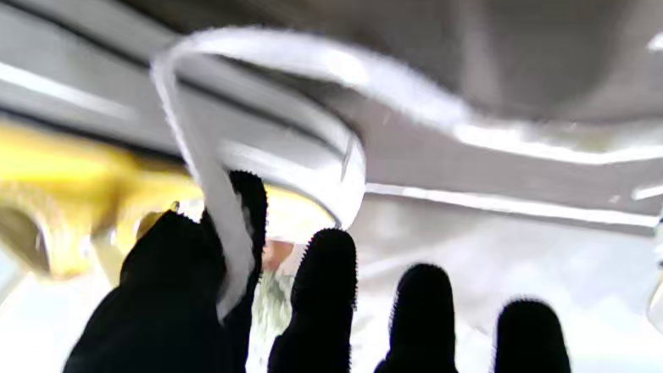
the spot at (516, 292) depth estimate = 0.455 m
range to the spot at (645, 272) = 0.418 m
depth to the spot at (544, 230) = 0.452 m
